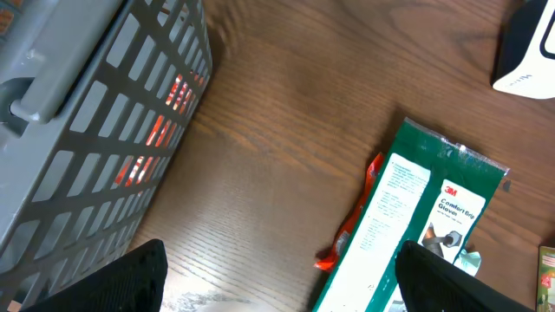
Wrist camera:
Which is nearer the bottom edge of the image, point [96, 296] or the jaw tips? point [96, 296]
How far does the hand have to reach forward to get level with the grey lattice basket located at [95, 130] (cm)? 6.7
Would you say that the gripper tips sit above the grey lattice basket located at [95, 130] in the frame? no
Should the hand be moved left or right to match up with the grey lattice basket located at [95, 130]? left
